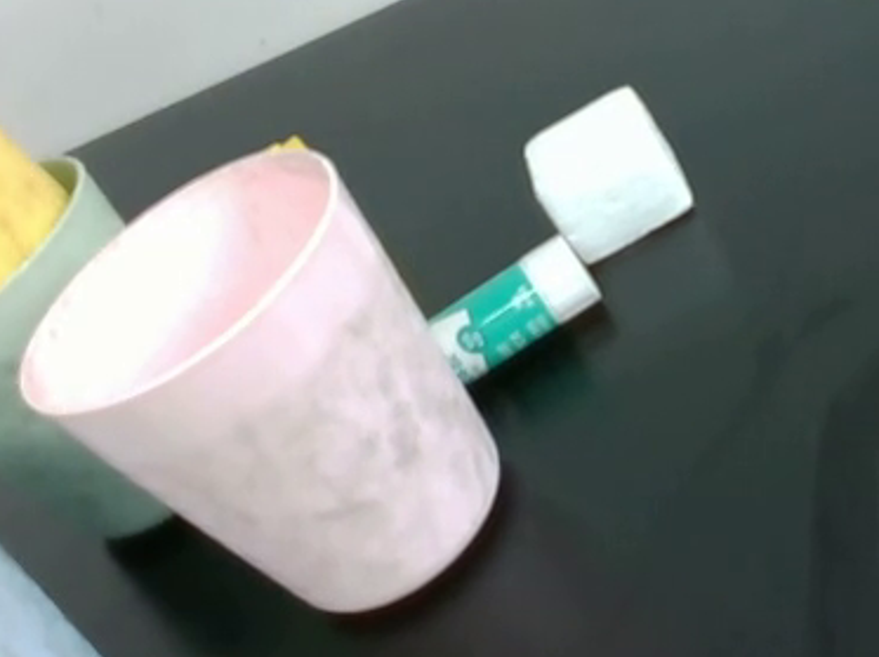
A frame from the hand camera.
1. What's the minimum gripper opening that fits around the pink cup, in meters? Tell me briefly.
About 0.062 m.
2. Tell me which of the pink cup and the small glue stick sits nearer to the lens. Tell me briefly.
Going with the pink cup.
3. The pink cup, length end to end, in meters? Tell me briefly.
Roughly 0.096 m.
